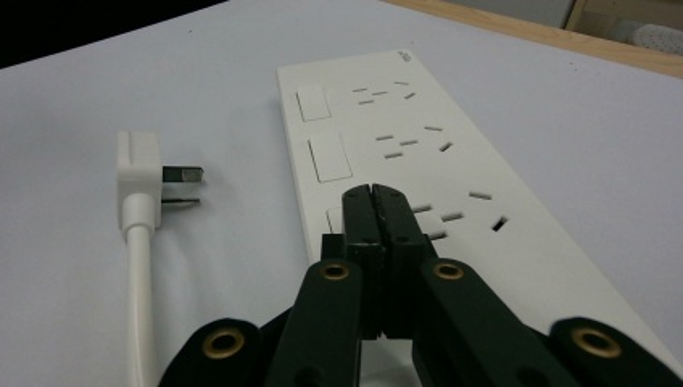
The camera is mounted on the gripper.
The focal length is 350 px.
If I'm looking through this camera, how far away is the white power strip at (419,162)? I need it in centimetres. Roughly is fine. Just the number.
14
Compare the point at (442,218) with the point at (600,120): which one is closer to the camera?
point at (442,218)
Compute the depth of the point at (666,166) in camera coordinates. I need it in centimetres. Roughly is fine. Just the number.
17
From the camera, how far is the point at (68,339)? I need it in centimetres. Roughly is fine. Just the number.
12
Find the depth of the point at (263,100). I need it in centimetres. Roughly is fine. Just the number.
23
